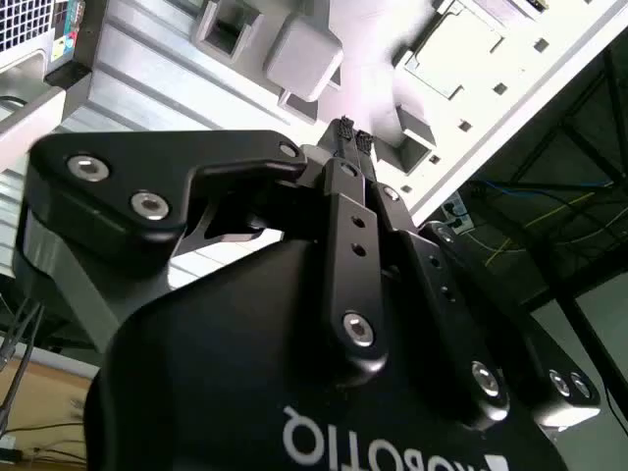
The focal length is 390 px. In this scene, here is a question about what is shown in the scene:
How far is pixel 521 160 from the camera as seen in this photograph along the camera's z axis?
4.105 feet

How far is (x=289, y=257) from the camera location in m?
0.089

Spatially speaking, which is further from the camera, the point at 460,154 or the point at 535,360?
the point at 460,154

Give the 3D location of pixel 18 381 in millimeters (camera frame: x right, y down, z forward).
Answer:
(-519, 260, 679)

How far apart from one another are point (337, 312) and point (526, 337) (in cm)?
5.8

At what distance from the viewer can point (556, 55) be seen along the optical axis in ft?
0.990

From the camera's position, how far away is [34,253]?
0.079 meters

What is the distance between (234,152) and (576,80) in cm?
129.5

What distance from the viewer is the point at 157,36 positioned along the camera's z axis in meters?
0.303

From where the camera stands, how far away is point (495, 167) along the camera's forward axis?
1.271 m

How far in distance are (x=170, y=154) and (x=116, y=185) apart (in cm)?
1.8

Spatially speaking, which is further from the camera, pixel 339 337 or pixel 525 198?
pixel 525 198

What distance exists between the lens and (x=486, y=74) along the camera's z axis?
1.029 ft

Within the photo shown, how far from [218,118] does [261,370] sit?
31.6 cm

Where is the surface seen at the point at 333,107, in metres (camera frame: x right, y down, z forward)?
(0.018, -0.108, 0.332)

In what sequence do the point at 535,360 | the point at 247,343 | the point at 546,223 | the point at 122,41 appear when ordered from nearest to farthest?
the point at 247,343 → the point at 535,360 → the point at 122,41 → the point at 546,223

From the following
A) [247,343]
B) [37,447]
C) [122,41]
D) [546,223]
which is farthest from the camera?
[546,223]

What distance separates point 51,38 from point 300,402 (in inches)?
11.97

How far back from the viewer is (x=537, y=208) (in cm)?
139.1

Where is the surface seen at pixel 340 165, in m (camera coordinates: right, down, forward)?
(0.010, -0.022, 0.127)

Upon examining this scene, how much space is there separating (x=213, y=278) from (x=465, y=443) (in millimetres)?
57

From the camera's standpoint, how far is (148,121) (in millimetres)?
346

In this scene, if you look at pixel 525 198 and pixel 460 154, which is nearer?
pixel 460 154
